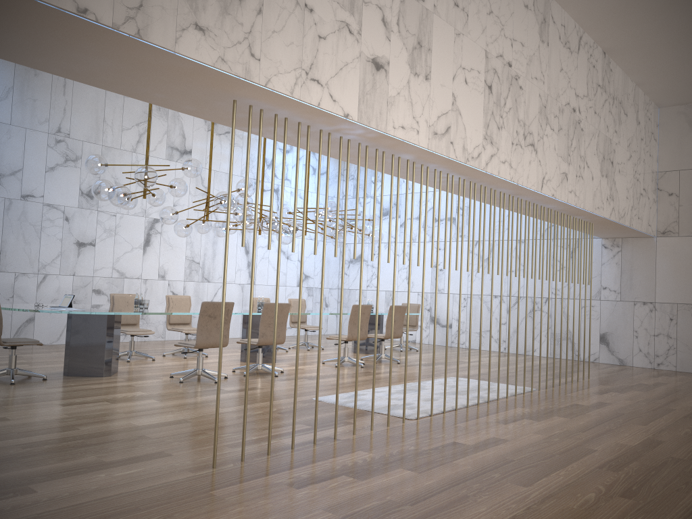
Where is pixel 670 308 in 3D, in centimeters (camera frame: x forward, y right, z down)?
(1120, 607, 92)

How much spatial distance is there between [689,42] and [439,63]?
5.31 metres

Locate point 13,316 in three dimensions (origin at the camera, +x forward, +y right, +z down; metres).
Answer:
(10.21, -5.66, 0.97)

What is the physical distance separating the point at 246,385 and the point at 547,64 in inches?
222

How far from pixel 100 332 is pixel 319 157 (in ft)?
14.0

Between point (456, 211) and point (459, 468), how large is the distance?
1063 centimetres

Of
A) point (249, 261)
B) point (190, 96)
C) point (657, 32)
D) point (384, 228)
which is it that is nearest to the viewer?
point (190, 96)

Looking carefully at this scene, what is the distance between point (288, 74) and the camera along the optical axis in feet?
13.3

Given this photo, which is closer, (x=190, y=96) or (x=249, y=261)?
(x=190, y=96)

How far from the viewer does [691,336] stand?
1094cm

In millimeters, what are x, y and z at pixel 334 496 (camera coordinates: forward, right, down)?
(3491, -69, 1380)

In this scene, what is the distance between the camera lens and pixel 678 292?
11.1m

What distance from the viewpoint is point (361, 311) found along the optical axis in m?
9.57

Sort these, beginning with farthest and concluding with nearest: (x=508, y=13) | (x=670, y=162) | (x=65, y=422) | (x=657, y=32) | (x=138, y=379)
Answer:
(x=670, y=162) > (x=657, y=32) > (x=138, y=379) > (x=508, y=13) > (x=65, y=422)

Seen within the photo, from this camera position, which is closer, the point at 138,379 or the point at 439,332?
the point at 138,379

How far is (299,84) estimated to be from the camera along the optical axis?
4.13 metres

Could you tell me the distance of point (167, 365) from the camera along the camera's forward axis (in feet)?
28.6

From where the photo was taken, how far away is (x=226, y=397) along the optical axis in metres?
6.41

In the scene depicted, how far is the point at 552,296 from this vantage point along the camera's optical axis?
498 inches

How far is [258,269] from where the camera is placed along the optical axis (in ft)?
47.1

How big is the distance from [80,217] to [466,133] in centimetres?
802

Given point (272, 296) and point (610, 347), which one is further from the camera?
point (272, 296)

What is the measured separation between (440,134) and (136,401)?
3.97 m
